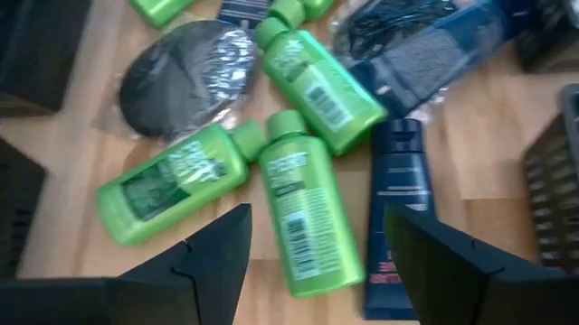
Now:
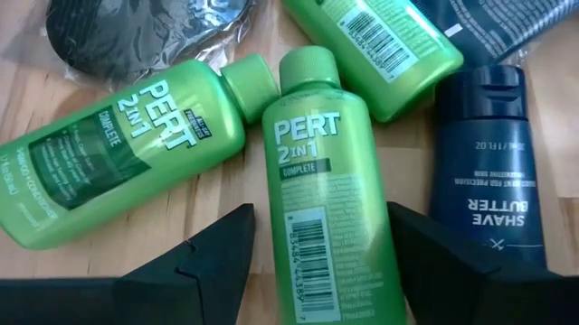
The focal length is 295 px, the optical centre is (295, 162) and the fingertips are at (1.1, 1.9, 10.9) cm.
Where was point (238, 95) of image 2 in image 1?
[241, 146]
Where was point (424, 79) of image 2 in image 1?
[358, 129]
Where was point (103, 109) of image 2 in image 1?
[161, 160]
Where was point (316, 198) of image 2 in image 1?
[298, 206]
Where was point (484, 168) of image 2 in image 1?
[395, 184]
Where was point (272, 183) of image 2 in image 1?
[270, 200]
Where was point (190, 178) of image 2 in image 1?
[214, 200]
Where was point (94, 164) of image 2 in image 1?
[159, 194]
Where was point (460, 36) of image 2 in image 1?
[387, 94]
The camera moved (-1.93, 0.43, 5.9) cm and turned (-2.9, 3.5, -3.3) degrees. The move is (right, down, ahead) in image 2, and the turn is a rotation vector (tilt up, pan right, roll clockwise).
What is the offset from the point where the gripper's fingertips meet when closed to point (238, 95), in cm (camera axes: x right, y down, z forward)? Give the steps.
In image 1: (241, 146)
Lens distortion: small
Corrected for the turn = (241, 146) rotated by (2.9, -3.5, 3.3) degrees = (223, 127)
Disparity in y = 127 − 95 = 32 px
Pixels from centre = 127 − 162 = -35 px
Depth = (focal length × move down − pixels from centre × move ahead) / disparity = (295 × 0.43 − (-35) × 5.9) / 32 = (126.85 − (-206.5)) / 32 = 333.35 / 32 = 10.4 cm
Right of the camera = (x − centre x) × depth / focal length = (238 − 295) × 10.4 / 295 = -2.0 cm
Down from the camera = (y − centre y) × depth / focal length = (95 − 162) × 10.4 / 295 = -2.4 cm
From the fingertips = (right, down, depth) − fingertips = (-2.0, -2.4, 10.4) − (1.1, 1.9, 10.9) = (-3.1, -4.3, -0.5) cm
Between the fingers? no
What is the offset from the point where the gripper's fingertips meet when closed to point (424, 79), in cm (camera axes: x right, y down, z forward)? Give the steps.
In image 1: (358, 129)
Lens distortion: small
Corrected for the turn = (358, 129) rotated by (2.9, -3.5, 3.3) degrees = (342, 117)
Disparity in x = 342 − 424 = -82 px
Pixels from centre = 342 − 295 = 47 px
Depth = (focal length × move right − pixels from centre × move ahead) / disparity = (295 × (-1.93) − 47 × 5.9) / (-82) = (-569.35 − 277.3) / (-82) = -846.65 / (-82) = 10.3 cm
Right of the camera = (x − centre x) × depth / focal length = (424 − 295) × 10.3 / 295 = 4.5 cm
Down from the camera = (y − centre y) × depth / focal length = (79 − 162) × 10.3 / 295 = -2.9 cm
From the fingertips = (right, down, depth) − fingertips = (4.5, -2.9, 10.3) − (1.1, 1.9, 10.9) = (3.4, -4.8, -0.6) cm
Between the fingers? no
